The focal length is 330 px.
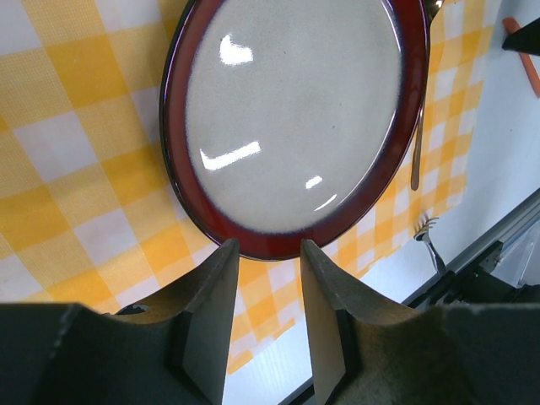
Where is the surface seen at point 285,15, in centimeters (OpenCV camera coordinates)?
(0.7, -10.2, 17.4)

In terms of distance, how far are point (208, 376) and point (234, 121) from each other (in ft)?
0.440

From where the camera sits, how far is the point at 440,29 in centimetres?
26.0

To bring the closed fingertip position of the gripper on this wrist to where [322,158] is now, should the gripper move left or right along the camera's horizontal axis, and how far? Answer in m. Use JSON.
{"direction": "right", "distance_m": 0.037}

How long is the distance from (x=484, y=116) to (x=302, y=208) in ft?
0.895

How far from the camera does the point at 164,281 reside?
20.7 centimetres

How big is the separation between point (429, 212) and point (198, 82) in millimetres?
318

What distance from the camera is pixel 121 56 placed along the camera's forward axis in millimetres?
146

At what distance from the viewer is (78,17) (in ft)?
0.432

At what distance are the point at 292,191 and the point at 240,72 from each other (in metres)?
0.090

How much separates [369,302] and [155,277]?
15.7cm

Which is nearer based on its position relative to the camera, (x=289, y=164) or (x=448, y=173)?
(x=289, y=164)

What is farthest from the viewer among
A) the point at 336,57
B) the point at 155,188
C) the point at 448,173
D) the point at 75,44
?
the point at 448,173

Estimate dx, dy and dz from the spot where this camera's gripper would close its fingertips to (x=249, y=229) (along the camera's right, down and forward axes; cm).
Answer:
(-1.4, -0.3, 7.3)

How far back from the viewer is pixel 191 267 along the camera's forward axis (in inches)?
8.48

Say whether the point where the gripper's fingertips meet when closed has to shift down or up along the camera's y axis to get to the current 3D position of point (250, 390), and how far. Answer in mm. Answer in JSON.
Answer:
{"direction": "down", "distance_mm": 166}

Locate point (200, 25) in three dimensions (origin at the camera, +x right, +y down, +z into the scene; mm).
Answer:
(-32, -82, 148)

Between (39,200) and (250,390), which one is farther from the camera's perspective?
(250,390)

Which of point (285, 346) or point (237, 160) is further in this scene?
point (285, 346)

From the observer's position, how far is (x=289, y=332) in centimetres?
32.6

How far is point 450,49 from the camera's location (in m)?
0.278

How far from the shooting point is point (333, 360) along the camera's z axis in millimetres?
74

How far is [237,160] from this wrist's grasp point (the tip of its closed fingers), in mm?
67

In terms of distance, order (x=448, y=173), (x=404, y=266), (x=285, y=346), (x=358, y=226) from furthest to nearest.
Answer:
(x=404, y=266) > (x=448, y=173) > (x=285, y=346) > (x=358, y=226)

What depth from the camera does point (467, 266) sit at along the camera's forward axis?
542 millimetres

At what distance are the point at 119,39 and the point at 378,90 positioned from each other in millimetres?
173

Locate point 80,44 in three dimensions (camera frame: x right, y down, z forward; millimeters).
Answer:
(-80, -68, 136)
